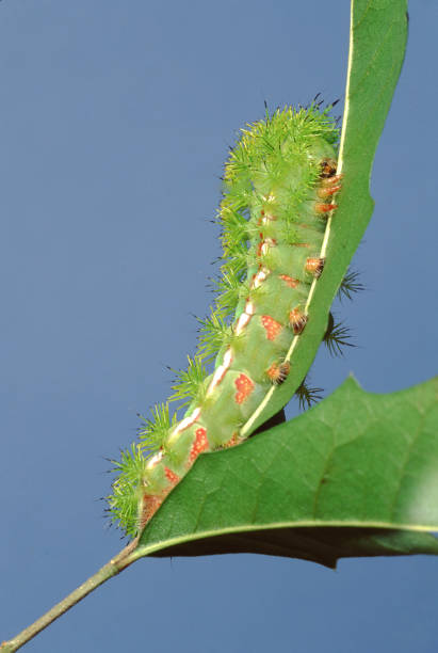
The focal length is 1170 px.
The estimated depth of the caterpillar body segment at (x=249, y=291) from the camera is 5.6 inches.
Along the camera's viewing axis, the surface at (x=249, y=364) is 5.4 inches out.
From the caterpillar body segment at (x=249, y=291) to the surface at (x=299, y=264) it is 0.3 inches.
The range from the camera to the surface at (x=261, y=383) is 5.4 inches.
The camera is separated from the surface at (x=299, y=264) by 5.4 inches.
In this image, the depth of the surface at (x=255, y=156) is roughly 5.8 inches.
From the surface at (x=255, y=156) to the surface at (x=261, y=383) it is 1.2 inches.
